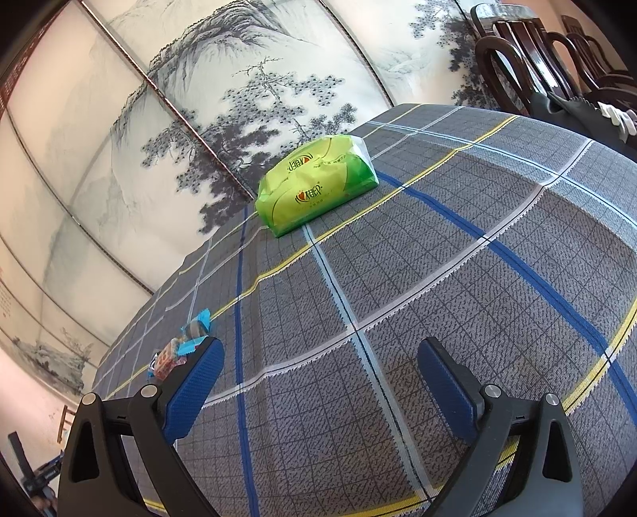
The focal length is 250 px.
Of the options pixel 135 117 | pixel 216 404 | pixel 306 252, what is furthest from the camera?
pixel 135 117

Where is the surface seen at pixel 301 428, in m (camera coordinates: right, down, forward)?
(-0.010, 0.093, 0.122)

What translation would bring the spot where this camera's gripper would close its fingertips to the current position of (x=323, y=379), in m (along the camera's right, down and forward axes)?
(0.001, 0.031, 0.009)

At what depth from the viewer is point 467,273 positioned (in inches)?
5.01

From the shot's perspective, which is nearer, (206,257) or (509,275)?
(509,275)

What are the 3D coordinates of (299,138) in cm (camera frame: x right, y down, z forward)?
(-5.4, -34.3, 57.7)

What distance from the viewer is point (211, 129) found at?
19.32 inches

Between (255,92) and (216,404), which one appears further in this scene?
(255,92)

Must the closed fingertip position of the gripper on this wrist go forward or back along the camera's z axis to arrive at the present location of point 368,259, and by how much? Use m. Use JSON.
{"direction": "forward", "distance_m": 0.056}

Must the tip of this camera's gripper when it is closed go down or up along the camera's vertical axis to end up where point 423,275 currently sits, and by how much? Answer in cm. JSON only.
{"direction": "up", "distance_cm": 3.3}

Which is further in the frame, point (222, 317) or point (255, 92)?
point (255, 92)

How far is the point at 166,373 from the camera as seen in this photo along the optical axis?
220mm

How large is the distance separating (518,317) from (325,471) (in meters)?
0.13

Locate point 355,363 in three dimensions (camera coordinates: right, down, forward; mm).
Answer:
(21, 55, 135)

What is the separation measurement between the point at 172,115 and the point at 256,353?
0.60 meters

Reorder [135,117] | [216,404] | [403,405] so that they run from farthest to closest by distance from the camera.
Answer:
[135,117] > [216,404] > [403,405]

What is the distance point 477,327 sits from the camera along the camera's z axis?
0.344 feet

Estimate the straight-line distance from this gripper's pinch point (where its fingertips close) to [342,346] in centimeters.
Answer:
2.5

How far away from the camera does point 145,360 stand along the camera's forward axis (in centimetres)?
31.9

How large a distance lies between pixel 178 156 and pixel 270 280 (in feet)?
1.67

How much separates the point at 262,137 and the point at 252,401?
591mm

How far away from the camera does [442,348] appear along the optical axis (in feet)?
0.30

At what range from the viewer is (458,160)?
0.645ft

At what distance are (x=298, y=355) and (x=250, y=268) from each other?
154 mm

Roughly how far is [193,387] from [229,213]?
623 mm

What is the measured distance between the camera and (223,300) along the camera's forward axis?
0.28m

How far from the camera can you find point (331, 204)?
0.841 ft
